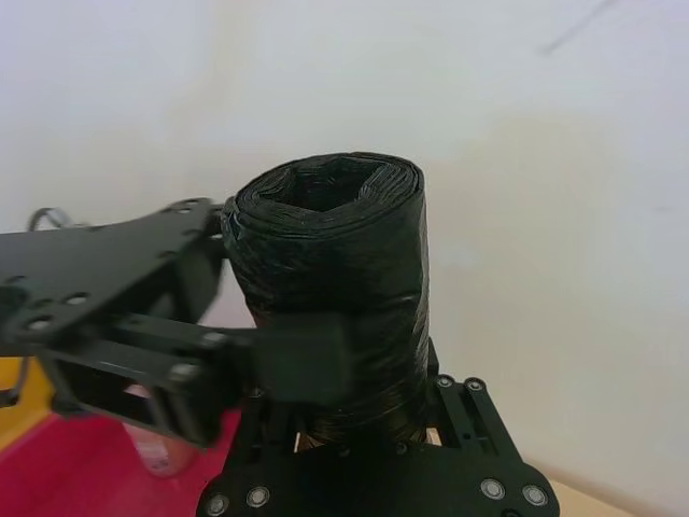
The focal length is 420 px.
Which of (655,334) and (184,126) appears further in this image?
(184,126)

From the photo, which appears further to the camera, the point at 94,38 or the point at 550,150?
the point at 94,38

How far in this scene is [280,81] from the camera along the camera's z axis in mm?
270

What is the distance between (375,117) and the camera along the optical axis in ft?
0.824

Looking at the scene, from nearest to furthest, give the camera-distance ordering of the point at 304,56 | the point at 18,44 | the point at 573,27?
the point at 573,27
the point at 304,56
the point at 18,44

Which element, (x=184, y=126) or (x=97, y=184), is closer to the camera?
(x=184, y=126)

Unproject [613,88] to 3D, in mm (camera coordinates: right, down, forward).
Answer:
(118, -75, 186)

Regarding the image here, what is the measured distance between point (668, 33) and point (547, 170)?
0.234 feet

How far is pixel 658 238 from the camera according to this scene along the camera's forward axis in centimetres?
20.7

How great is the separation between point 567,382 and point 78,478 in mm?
415

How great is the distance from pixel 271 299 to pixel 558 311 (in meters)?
0.210

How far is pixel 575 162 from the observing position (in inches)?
8.25

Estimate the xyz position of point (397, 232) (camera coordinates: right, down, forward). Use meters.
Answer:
(0.011, -0.006, 0.092)

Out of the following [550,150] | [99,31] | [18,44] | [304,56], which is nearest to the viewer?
[550,150]

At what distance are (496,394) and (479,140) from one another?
0.594ft

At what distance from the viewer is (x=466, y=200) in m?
0.247

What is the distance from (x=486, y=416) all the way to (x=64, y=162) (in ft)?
1.510

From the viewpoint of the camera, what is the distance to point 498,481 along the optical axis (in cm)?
10.0

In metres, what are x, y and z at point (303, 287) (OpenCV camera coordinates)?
(-0.010, 0.006, 0.094)

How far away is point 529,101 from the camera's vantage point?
0.677 ft

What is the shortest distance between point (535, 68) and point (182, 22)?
0.230 meters

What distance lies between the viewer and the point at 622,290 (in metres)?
0.227

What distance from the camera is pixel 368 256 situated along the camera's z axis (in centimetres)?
9.1
